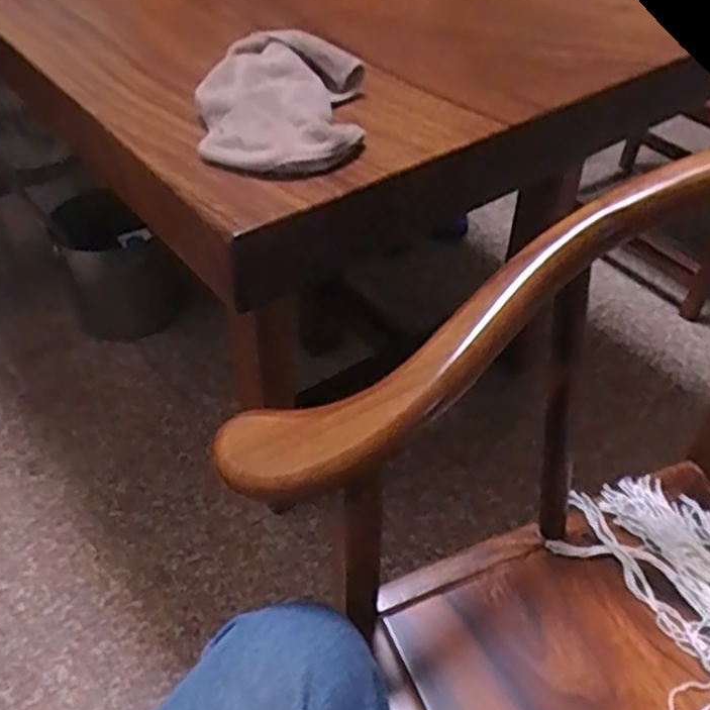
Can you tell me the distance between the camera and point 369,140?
543 mm

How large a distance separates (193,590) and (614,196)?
0.939 metres

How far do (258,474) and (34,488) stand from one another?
1.094m

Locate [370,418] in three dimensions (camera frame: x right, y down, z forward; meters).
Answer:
(0.010, 0.041, 0.468)

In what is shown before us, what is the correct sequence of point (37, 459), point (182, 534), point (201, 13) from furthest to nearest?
point (37, 459)
point (182, 534)
point (201, 13)

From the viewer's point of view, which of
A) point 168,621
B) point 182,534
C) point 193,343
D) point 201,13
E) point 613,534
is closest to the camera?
point 613,534

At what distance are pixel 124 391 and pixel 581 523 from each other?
1.156 m

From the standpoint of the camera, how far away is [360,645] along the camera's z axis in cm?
48.5

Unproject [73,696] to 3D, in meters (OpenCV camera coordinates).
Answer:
(-0.406, 0.491, 1.044)

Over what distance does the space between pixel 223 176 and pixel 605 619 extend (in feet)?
1.593

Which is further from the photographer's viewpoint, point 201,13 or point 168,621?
point 168,621

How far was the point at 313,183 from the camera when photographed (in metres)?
0.499

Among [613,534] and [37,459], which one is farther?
[37,459]

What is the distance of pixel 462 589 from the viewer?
656 millimetres

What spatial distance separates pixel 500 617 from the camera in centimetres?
64.0

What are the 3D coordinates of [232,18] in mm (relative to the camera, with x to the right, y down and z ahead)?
(-131, -360, 781)

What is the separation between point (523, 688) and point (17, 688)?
2.707 feet

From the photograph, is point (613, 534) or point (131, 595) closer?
point (613, 534)

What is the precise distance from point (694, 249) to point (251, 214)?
130.7 centimetres

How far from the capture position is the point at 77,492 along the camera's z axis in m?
1.376

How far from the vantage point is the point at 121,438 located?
1476mm

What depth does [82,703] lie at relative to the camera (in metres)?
1.036

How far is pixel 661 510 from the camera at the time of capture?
0.702m
